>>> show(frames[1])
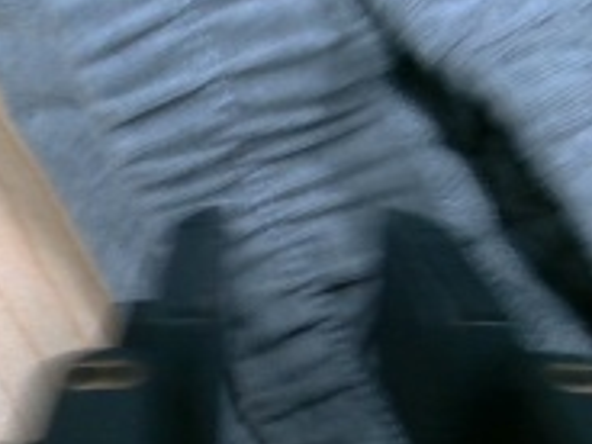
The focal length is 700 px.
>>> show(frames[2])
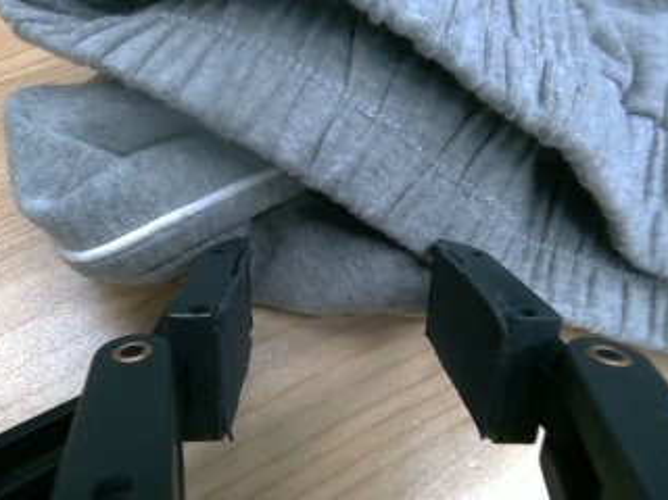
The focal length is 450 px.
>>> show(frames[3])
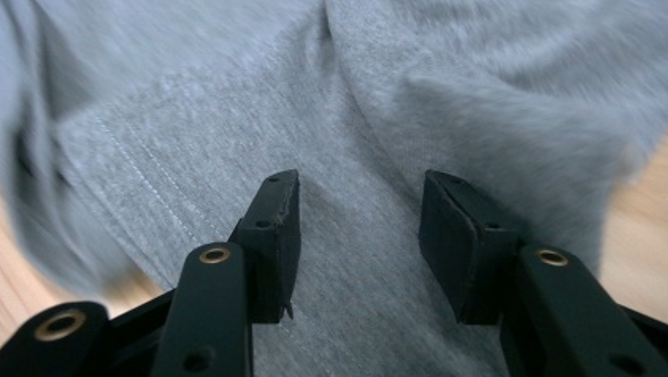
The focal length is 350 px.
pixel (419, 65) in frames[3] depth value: 12.3 centimeters
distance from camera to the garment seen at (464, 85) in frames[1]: 11.2 centimeters
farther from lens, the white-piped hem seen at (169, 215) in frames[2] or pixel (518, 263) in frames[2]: pixel (518, 263) in frames[2]
